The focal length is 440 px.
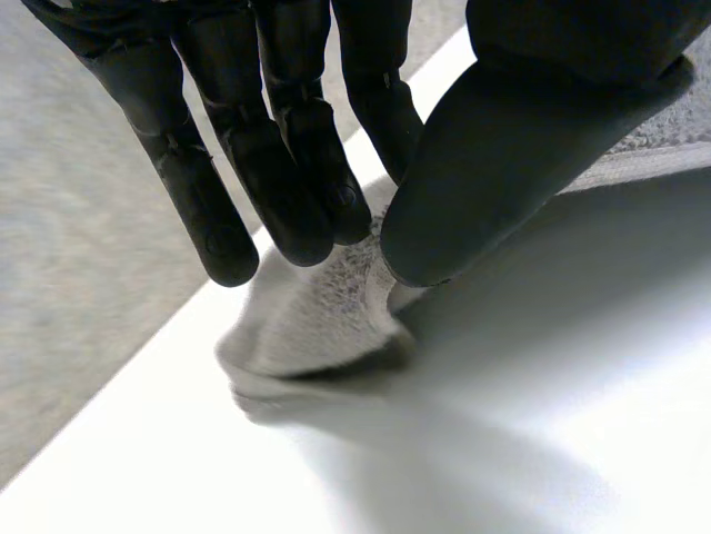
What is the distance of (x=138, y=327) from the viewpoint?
54.0cm

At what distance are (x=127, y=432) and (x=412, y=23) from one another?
755mm

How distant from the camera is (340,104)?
686 millimetres

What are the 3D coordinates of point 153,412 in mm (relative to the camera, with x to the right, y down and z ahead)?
(-198, 138, 424)

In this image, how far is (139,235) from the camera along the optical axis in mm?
531

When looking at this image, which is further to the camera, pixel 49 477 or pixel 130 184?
pixel 130 184

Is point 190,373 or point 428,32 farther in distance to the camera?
point 428,32

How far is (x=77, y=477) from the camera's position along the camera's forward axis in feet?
1.32

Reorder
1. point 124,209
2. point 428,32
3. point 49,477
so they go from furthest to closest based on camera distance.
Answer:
point 428,32, point 124,209, point 49,477

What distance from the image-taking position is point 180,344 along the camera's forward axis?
49.7 cm

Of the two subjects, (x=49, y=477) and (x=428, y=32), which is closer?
(x=49, y=477)

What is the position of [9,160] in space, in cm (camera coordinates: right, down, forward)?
(-36.2, -11.5, 45.1)

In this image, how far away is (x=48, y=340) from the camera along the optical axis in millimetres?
485

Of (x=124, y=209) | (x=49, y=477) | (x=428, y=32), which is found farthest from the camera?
(x=428, y=32)

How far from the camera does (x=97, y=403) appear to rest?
19.58 inches

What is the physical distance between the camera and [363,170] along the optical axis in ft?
1.94

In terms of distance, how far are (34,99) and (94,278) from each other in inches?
7.88

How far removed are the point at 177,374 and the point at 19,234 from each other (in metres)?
0.23

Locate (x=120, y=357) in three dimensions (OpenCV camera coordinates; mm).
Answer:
(-288, 106, 529)

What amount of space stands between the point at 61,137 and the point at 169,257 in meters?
0.17

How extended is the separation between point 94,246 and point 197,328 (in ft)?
0.51

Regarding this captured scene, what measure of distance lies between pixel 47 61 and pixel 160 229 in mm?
209

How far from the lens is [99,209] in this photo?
504 mm
